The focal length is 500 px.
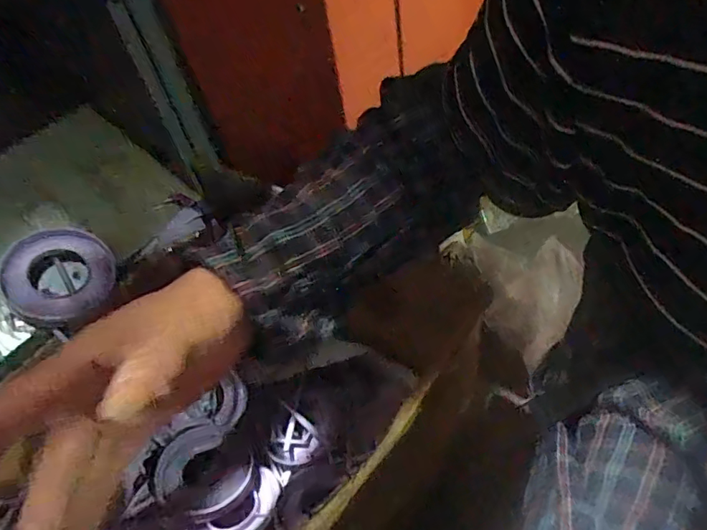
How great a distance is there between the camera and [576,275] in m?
0.76

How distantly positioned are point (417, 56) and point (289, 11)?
61.8cm

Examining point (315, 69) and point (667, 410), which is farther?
point (315, 69)

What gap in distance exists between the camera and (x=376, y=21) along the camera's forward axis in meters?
0.62

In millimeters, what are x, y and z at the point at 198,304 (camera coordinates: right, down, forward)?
(-75, 19, 251)

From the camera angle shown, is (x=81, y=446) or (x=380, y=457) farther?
(x=380, y=457)

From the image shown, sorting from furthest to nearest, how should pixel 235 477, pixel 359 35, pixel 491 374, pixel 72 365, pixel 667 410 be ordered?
pixel 491 374
pixel 235 477
pixel 359 35
pixel 667 410
pixel 72 365

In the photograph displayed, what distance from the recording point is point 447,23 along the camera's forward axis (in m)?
1.06

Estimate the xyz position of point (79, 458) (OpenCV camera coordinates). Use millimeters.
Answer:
(-123, 87, 238)

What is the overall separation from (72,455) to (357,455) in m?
0.53

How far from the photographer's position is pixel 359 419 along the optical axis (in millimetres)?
726

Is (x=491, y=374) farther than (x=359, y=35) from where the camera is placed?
Yes

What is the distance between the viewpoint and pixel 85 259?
0.69m

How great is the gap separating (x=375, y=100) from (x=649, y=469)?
60.1 cm

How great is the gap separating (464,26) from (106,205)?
0.82 meters

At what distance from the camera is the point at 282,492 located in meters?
0.68

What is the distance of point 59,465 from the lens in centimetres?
23.0

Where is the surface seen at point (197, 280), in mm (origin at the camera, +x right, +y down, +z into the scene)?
(-80, 8, 264)

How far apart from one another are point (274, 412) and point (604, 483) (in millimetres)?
529

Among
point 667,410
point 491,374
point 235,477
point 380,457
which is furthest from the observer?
point 491,374

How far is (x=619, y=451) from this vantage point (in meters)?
0.27

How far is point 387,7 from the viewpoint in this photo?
0.61m

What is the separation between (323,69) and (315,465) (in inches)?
22.00
